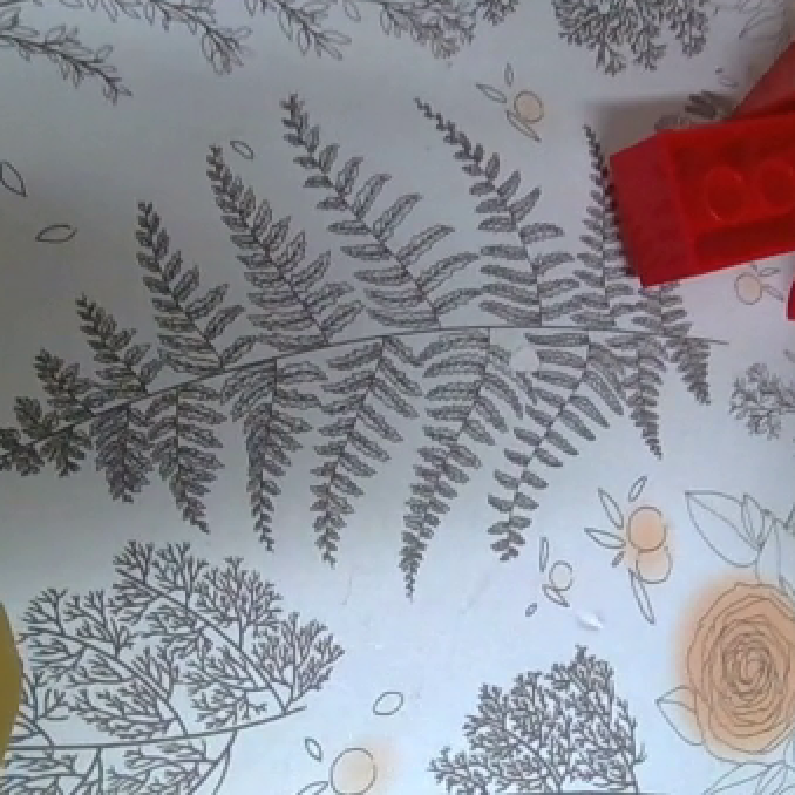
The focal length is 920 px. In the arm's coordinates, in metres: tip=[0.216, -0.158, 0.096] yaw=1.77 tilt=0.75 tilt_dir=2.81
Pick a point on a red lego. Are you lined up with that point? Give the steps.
Red lego: pixel (728, 193)
Going straight down, the gripper lands at: (241, 559)
Error right in the image ≈ 0.102 m
Error up in the image ≈ 0.075 m
Image right, in the arm's axes = (cos(yaw), sin(yaw)) = (cos(1.77), sin(1.77)) = (-0.198, 0.980)
Image up, in the arm's axes = (-sin(yaw), cos(yaw)) = (-0.980, -0.198)
Move = error right × image right + error up × image up = 0.102 × (-0.198, 0.980) + 0.075 × (-0.980, -0.198) = (-0.094, 0.085) m
Goal = tip + move = (0.216, -0.158) + (-0.094, 0.085) = (0.122, -0.073) m
Distance to move = √((-0.094)² + 0.085²) = 0.127 m
Lined up (within 0.02 m)? 0.127 ≥ 0.02, so no
